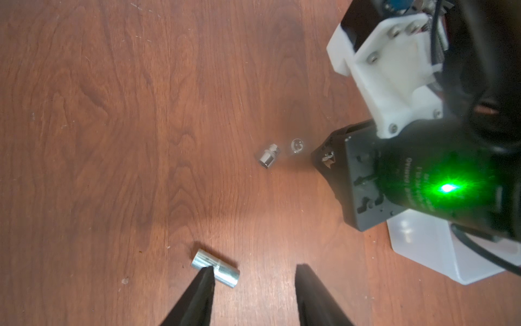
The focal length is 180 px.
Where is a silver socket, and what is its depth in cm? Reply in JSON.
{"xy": [226, 274], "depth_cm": 17.8}
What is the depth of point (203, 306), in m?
0.074
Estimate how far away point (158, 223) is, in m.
0.184
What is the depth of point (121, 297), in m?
0.170
